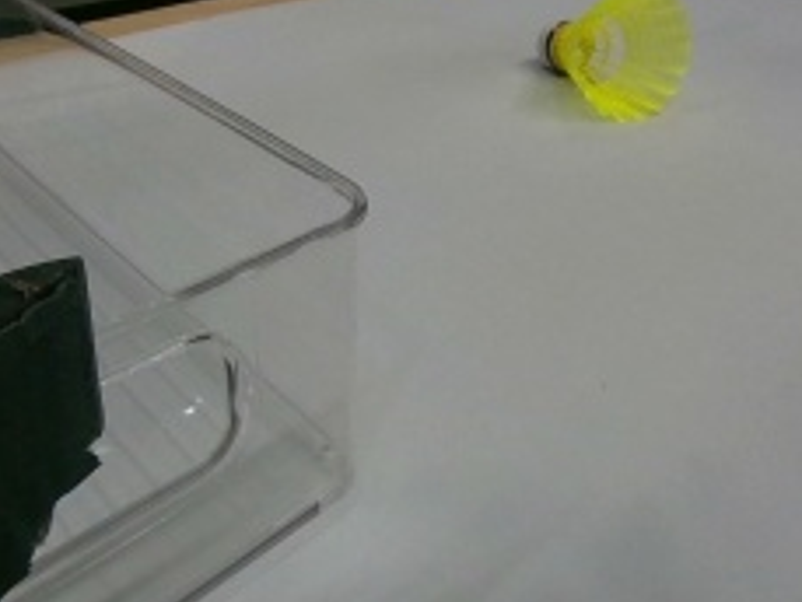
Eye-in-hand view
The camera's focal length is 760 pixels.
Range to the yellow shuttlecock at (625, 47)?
37.9 centimetres
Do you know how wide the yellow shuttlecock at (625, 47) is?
5.9 centimetres
